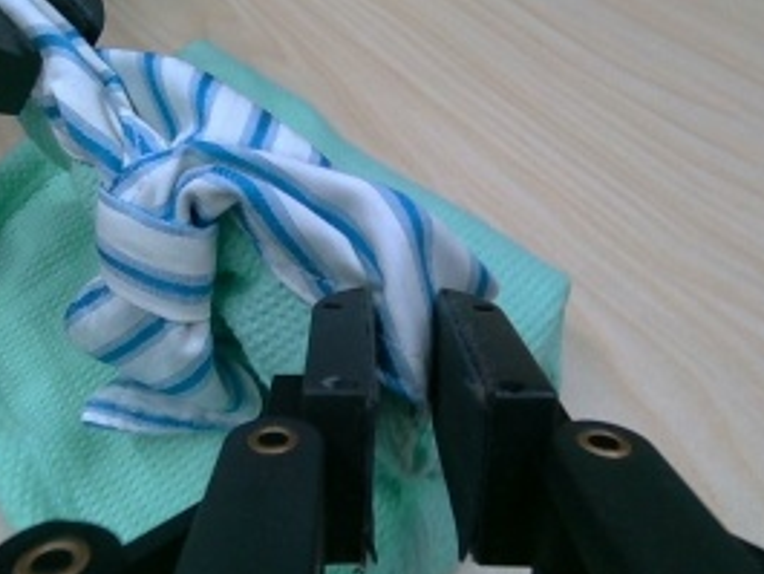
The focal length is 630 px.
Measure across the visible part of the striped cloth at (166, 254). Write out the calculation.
Actual span: about 5.0 cm
Endpoints: (101, 360), (255, 109)
Span in pixels = sqrt((255 - 101)^2 + (360 - 109)^2) = 294 px
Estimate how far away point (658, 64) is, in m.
0.249
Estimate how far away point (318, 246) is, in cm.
9.5
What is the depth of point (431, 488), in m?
0.101
